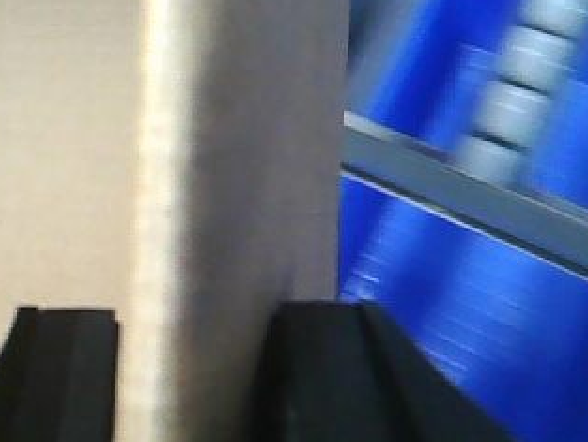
What distance separates the spot at pixel (325,32) from the camera? (in mm) Tell me briefly.

162 millimeters, roughly.

Quick one: depth of the spot at pixel (241,14)? (in mm) Tell me briefly.

Estimated at 93 millimeters.

Which one is closer up, the spot at pixel (325,185) or the spot at pixel (72,230)? Tell me briefly.

The spot at pixel (325,185), it seems.

